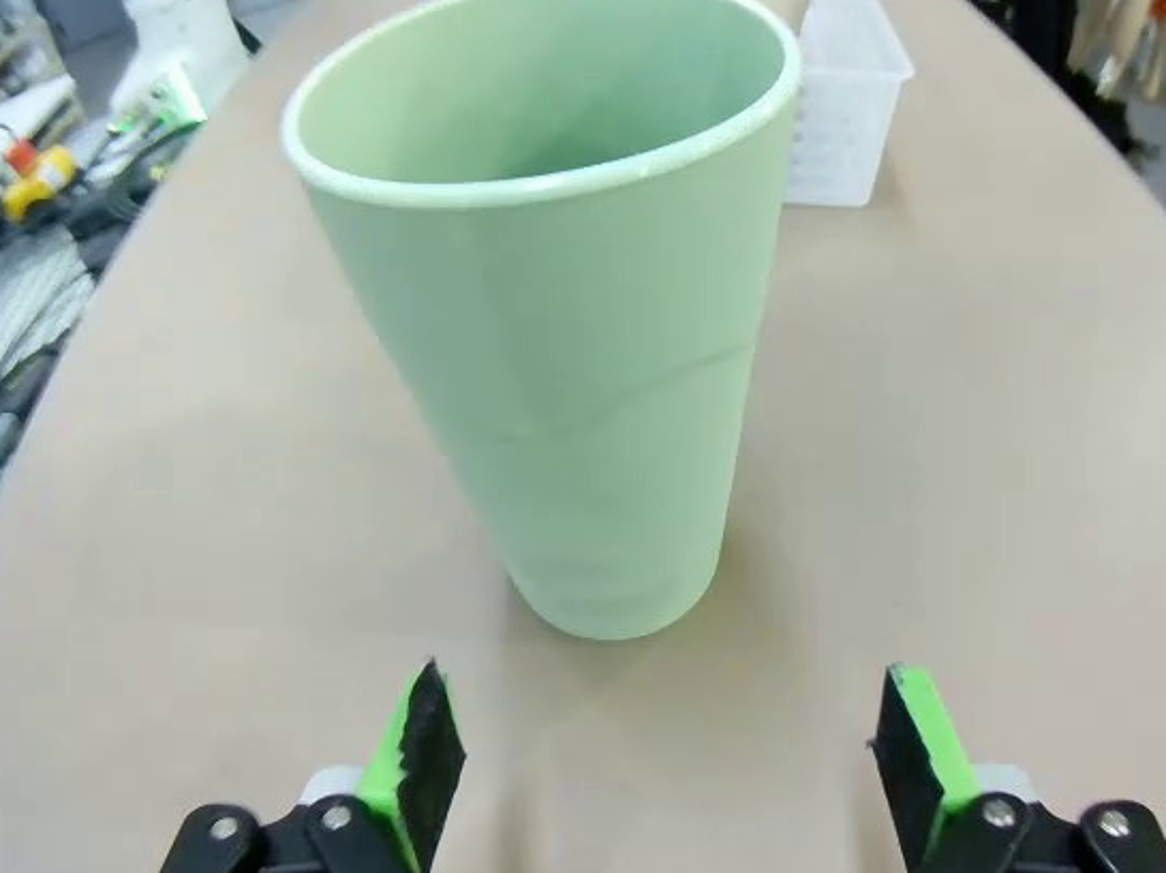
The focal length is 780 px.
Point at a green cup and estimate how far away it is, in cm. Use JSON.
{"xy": [578, 302], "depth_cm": 10.7}
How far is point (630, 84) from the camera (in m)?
0.150
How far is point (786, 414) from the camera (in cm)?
27.1
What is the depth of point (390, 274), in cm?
10.5
